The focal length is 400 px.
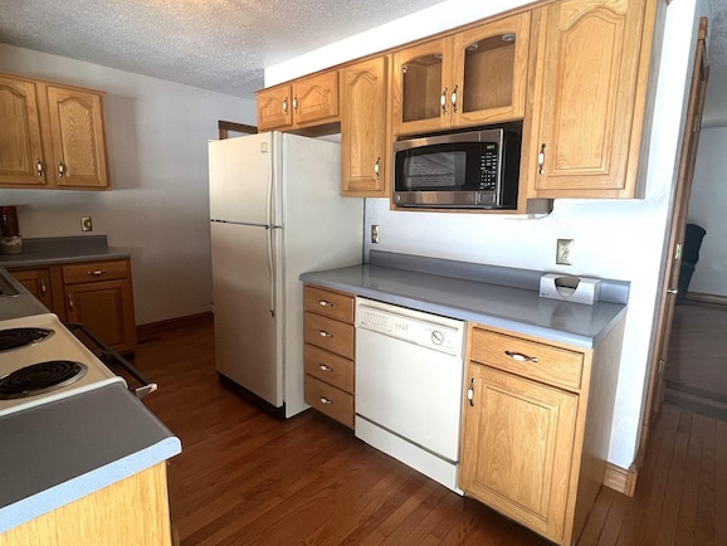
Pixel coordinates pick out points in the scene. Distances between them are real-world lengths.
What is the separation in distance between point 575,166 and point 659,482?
1599 millimetres

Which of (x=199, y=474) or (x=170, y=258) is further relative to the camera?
(x=170, y=258)

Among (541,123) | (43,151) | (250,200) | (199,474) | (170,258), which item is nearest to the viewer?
(541,123)

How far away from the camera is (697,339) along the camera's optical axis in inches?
153

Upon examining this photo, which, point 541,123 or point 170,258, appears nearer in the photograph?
point 541,123

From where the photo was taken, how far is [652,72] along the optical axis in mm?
1419

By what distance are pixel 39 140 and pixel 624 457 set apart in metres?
4.07

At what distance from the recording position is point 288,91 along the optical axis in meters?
2.66

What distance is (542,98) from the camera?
158cm

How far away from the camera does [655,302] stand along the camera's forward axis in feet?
5.62

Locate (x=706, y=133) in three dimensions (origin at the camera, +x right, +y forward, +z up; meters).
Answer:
(4.73, 5.37, 1.92)

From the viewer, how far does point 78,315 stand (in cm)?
300

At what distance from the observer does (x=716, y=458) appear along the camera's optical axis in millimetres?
2091

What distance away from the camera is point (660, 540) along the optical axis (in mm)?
1597

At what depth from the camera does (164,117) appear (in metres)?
3.79

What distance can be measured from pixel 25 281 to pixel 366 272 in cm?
227

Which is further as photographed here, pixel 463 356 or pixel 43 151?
pixel 43 151

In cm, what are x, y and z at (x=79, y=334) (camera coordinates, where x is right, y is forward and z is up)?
(-201, 293, -43)

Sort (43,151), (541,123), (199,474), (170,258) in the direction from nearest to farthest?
(541,123)
(199,474)
(43,151)
(170,258)

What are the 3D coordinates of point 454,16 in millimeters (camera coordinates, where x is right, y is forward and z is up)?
(491, 2121, 1375)

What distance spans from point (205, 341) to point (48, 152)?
74.2 inches

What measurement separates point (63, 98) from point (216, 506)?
117 inches

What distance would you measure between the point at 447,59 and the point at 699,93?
136cm
